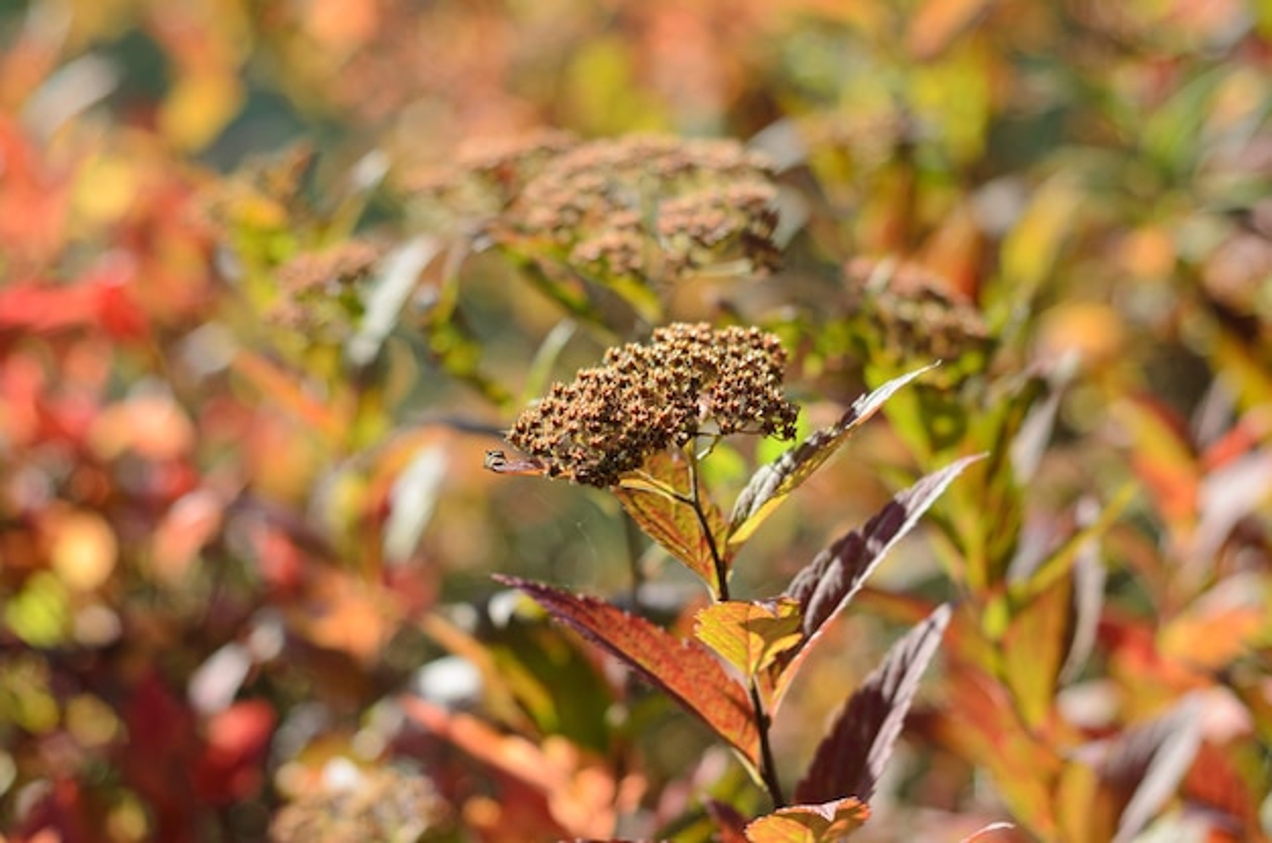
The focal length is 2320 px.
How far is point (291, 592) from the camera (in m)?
0.66
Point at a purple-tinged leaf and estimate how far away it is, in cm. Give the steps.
Location: (659, 661)
Edge pixels: (500, 575), (758, 734)
Size in pixels = √((758 - 500)² + (734 - 575)²) = 303 px
Actual size ≈ 5.5 cm
Depth = focal length × actual size / size in pixels = 2320 × 5.5 / 303 = 42.1 cm
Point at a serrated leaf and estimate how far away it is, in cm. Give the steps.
Location: (854, 565)
Edge pixels: (771, 673), (972, 456)
Size in pixels = √((972 - 771)² + (673 - 456)²) = 296 px
Actual size ≈ 5.3 cm
Depth = focal length × actual size / size in pixels = 2320 × 5.3 / 296 = 41.5 cm
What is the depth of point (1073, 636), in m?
0.52
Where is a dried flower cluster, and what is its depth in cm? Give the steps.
Location: (614, 202)
Edge pixels: (407, 185), (777, 218)
Size in pixels = √((777 - 407)² + (218 - 185)²) = 371 px
Actual size ≈ 8.0 cm
Depth = focal length × actual size / size in pixels = 2320 × 8.0 / 371 = 50.0 cm
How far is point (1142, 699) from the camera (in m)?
0.59
